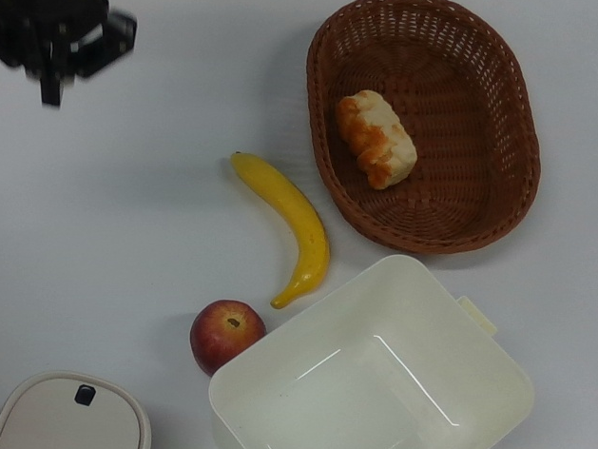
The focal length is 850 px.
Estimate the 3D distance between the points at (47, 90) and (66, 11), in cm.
11.9
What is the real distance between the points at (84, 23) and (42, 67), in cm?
6.0
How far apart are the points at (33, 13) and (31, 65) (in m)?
0.087
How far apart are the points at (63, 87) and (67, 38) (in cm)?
7.4
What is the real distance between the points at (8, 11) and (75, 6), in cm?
6.2
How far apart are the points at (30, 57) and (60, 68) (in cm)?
2.3
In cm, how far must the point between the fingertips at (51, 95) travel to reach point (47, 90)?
2.0
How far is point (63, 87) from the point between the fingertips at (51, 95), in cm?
2.4
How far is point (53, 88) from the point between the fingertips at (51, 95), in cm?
2.6
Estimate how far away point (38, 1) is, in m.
0.537
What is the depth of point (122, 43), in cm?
59.9
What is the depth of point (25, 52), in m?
0.612
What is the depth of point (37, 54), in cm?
61.4
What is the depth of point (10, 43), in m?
0.635
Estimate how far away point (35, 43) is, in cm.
60.3
